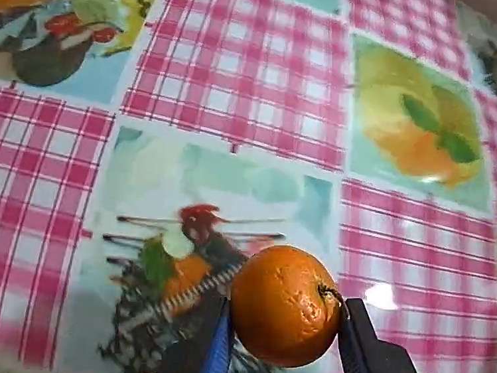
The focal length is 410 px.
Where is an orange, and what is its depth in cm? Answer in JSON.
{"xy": [283, 295], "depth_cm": 11.5}
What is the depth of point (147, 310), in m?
0.163
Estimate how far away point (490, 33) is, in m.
0.363
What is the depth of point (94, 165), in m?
0.175
